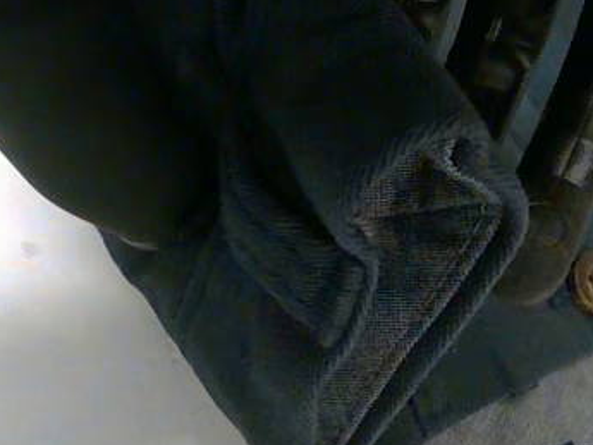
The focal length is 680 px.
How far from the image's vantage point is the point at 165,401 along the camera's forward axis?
0.474ft

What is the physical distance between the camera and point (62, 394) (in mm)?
138

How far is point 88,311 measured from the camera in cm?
14.8

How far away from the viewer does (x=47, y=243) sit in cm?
15.3

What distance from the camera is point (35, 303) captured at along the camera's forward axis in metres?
0.15

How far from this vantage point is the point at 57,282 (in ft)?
0.49

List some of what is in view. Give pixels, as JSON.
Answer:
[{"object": "shorts", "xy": [358, 272]}]
